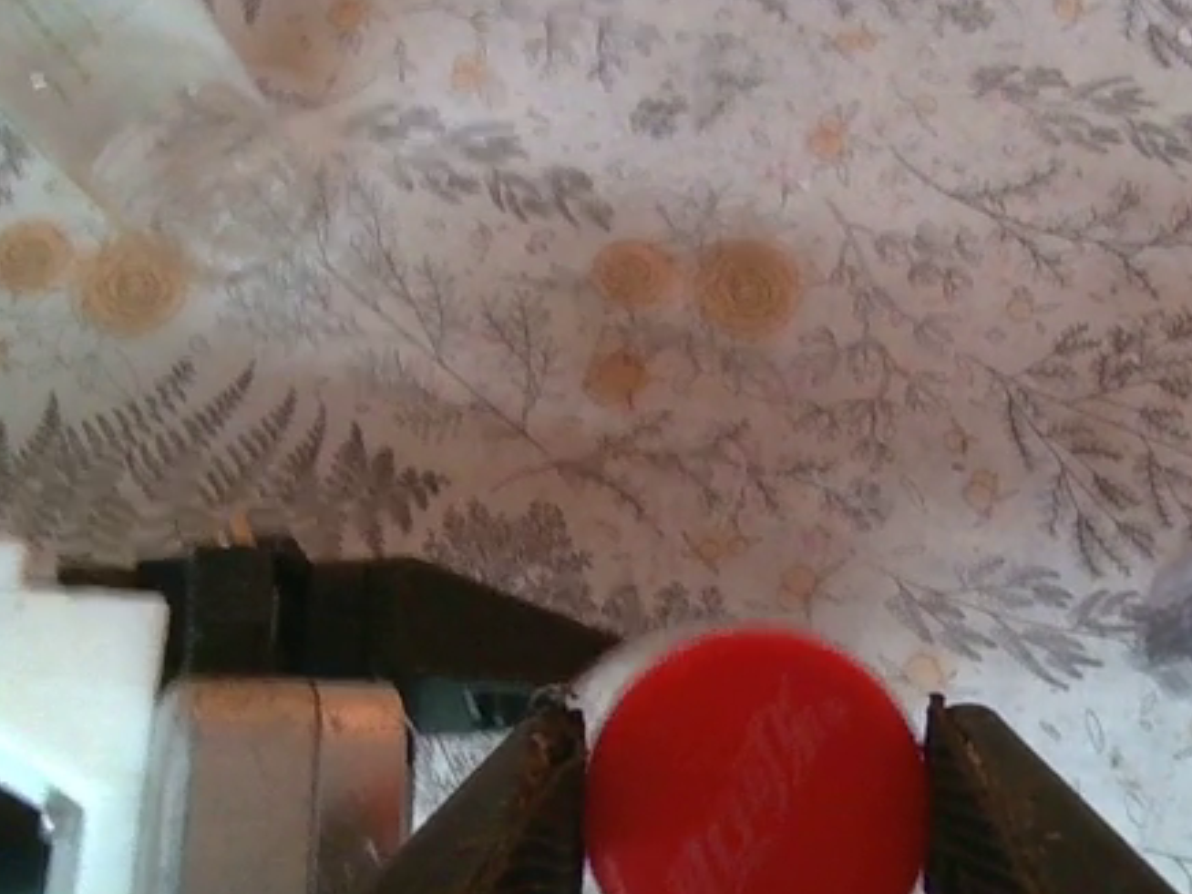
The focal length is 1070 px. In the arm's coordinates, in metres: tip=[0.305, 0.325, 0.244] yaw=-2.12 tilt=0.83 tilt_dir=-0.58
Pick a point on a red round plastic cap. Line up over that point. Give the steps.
Red round plastic cap: at (750, 810)
Going straight down, the gripper lands at: (759, 765)
Offset right in the image ≈ 0.000 m
Offset up in the image ≈ -0.004 m
Image right, in the arm's axes = (cos(yaw), sin(yaw)) = (cos(-2.12), sin(-2.12)) = (-0.522, -0.853)
Image up, in the arm's axes = (-sin(yaw), cos(yaw)) = (0.853, -0.522)
Move = offset right × image right + offset up × image up = 0.000 × (-0.522, -0.853) + (-0.004) × (0.853, -0.522) = (-0.003, 0.002) m
Target = tip + move = (0.305, 0.325) + (-0.003, 0.002) = (0.302, 0.327) m
Length of the move = √((-0.003)² + 0.002²) = 0.004 m
Lined up to begin with (within 0.02 m)? 0.004 < 0.02, so yes
